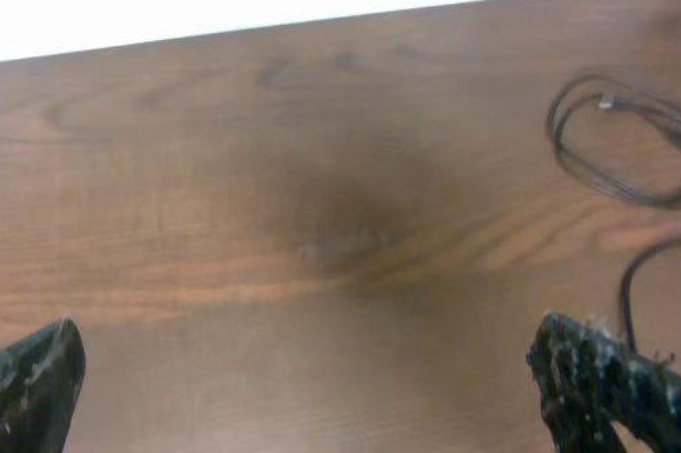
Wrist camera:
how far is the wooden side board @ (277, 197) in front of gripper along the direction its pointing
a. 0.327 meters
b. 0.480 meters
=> a.
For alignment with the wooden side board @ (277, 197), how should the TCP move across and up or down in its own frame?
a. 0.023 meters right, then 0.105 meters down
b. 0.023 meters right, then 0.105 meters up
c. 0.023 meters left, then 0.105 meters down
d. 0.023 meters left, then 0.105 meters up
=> c.
